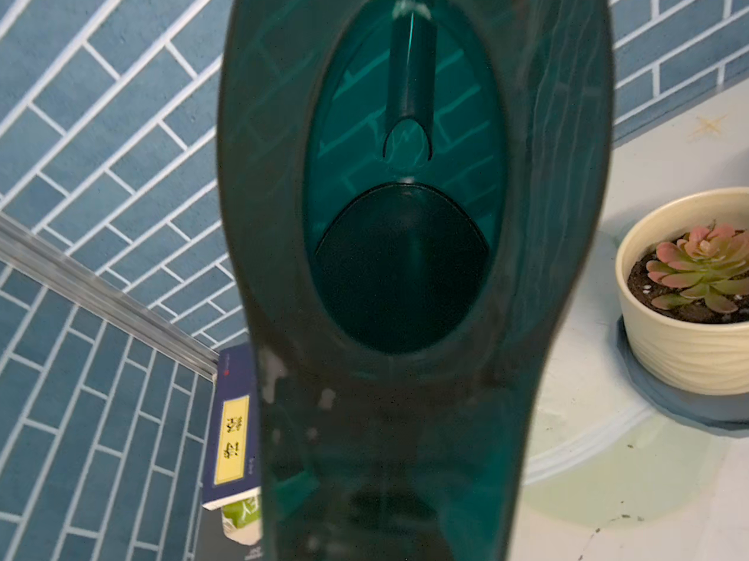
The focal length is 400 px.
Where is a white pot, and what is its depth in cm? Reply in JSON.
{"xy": [711, 358], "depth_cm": 25.1}
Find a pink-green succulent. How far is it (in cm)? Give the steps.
Position in the image: (699, 263)
Opposite edges: (707, 228), (719, 312)
Apparent size = sqrt((719 - 707)^2 + (312 - 228)^2) = 85 px
Real size: about 5.2 cm
Distance from the camera = focal length * real size / apparent size = 400 * 5.2 / 85 = 24.5 cm
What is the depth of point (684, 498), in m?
0.27
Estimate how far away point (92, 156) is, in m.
0.44
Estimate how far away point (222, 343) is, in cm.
70.2
